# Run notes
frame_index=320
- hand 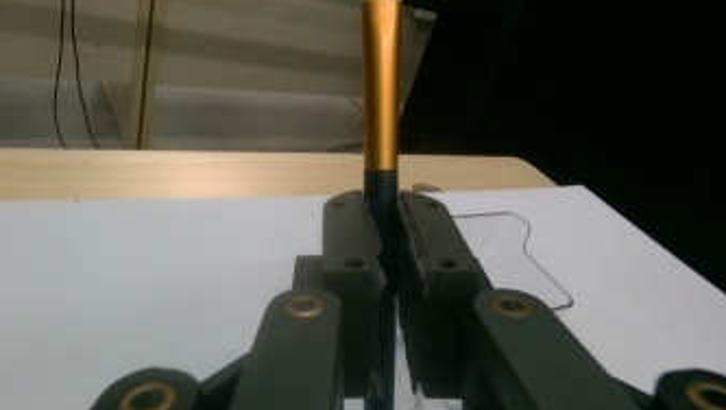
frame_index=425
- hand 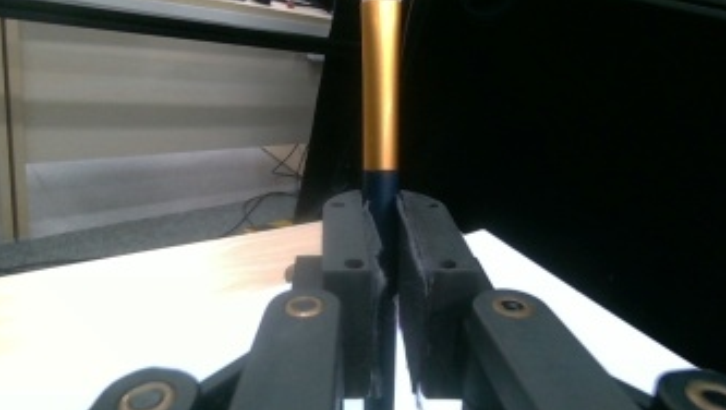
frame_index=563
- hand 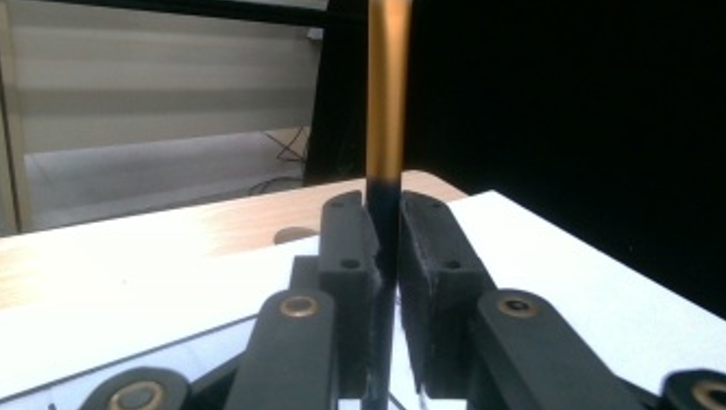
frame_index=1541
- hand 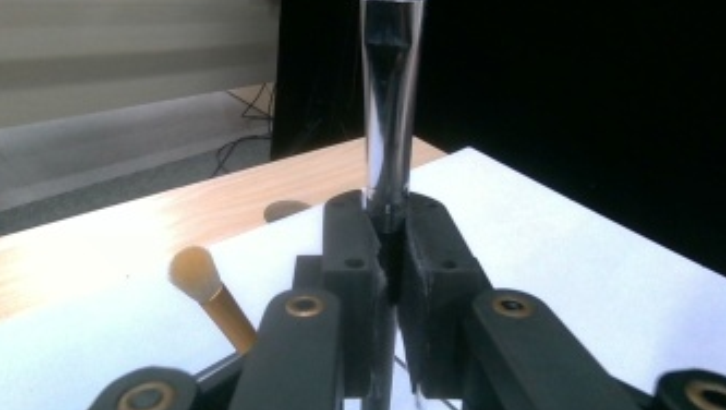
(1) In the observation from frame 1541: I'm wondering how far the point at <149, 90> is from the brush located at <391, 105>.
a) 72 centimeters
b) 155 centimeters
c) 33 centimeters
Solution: b) 155 centimeters
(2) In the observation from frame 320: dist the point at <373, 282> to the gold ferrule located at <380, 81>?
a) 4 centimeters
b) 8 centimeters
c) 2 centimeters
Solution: a) 4 centimeters
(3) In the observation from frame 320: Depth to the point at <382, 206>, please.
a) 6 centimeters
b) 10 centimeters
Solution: b) 10 centimeters
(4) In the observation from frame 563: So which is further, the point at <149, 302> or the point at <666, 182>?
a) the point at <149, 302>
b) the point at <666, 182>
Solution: b) the point at <666, 182>
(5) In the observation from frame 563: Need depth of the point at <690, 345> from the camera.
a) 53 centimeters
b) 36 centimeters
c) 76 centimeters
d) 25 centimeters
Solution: b) 36 centimeters
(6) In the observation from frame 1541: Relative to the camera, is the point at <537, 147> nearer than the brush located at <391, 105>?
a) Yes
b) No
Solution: b) No
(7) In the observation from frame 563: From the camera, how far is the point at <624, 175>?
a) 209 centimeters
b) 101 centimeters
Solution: b) 101 centimeters
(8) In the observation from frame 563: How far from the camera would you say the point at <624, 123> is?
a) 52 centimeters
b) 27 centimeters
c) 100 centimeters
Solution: c) 100 centimeters
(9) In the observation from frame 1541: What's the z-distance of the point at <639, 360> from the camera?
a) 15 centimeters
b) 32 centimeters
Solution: b) 32 centimeters
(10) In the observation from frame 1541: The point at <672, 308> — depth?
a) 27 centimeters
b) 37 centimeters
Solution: b) 37 centimeters
